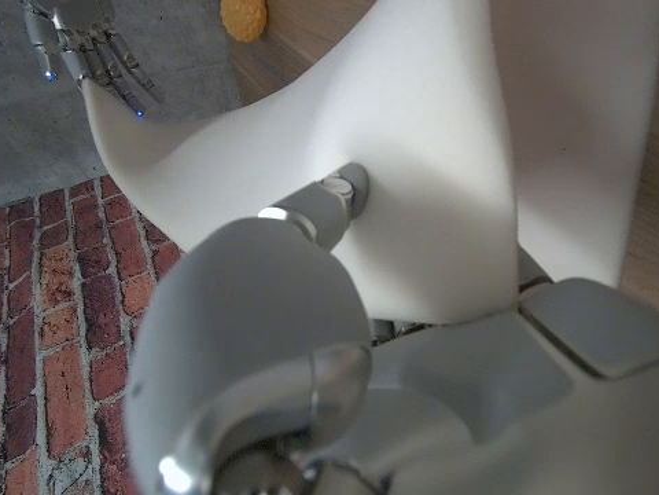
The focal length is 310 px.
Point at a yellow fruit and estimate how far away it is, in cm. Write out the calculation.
Pixel: (251, 22)
Opposite edges: (223, 21), (265, 21)
Size in pixels = 265 - 223 = 42 px
Actual size ≈ 8.1 cm
Distance from the camera = focal length · actual size / size in pixels = 310 · 8.1 / 42 = 59.8 cm
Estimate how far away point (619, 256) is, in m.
0.24
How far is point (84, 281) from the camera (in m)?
0.67
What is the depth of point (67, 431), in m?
0.50
